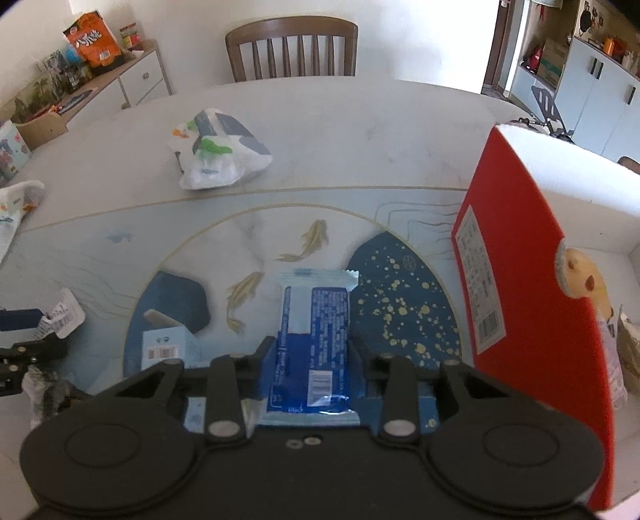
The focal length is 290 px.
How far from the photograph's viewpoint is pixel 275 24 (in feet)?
2.43

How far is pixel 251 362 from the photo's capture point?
0.10 m

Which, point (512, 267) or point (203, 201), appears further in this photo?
point (203, 201)

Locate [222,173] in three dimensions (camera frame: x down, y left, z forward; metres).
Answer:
(-0.092, 0.083, 0.253)

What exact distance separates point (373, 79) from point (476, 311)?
42.4 centimetres

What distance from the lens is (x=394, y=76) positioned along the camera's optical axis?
0.94 meters

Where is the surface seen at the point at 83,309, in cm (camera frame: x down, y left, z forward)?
(3.2, 20.8, 20.9)

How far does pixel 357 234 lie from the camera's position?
9.32 inches

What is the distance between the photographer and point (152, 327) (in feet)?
0.66

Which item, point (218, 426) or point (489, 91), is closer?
point (218, 426)

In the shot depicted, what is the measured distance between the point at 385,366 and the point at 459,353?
0.372 ft

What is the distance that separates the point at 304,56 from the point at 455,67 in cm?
59.5

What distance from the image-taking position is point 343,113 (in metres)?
0.35

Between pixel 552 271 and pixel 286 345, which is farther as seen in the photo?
pixel 286 345

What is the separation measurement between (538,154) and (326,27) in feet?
3.13

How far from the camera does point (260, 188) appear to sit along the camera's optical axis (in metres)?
0.27

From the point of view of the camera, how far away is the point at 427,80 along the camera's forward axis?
0.94m
